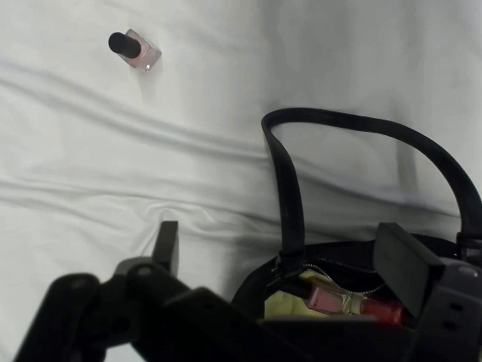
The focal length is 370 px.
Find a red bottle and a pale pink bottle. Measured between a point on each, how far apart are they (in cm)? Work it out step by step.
Red bottle: at (382, 311), depth ≈ 33.9 cm
Pale pink bottle: at (143, 53), depth ≈ 34.9 cm
Gap across the image ≈ 32.7 cm
Depth gap = 34.9 − 33.9 = 1.0 cm
Straight-line distance = √(gap across the image² + depth gap²) = √(32.7² + 1.0²) = 32.7 cm
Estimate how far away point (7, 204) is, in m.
0.451
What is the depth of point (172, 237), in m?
0.141
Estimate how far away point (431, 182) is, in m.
0.378
